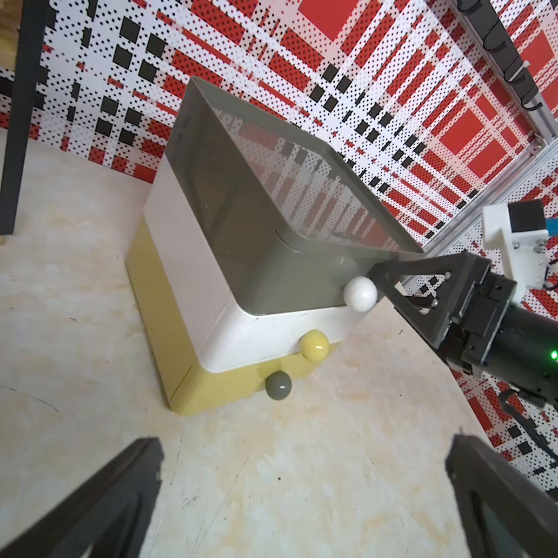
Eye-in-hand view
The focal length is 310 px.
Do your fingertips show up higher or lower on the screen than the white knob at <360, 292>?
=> lower
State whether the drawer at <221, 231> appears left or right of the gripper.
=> left
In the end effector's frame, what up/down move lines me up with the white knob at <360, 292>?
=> down 41 millimeters
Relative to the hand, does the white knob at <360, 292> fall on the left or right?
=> right
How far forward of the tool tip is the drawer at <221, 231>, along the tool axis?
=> 163 millimeters
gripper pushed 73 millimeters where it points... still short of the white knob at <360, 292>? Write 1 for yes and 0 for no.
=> 1
